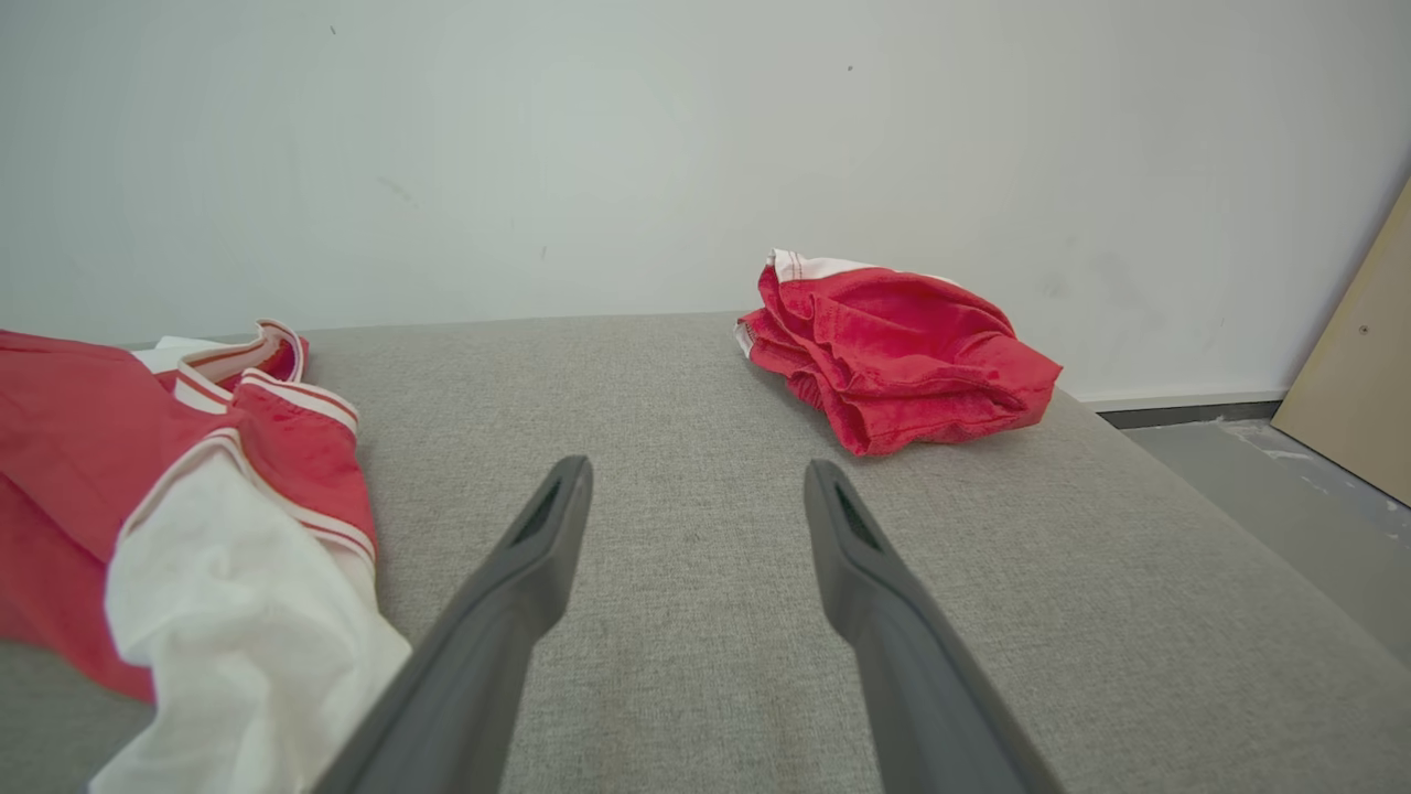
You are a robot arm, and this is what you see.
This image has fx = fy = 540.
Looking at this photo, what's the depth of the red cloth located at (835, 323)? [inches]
12.7

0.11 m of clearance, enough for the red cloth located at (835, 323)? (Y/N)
N.

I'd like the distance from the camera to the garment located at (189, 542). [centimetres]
15.6

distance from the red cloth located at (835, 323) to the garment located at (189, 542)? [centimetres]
30.0

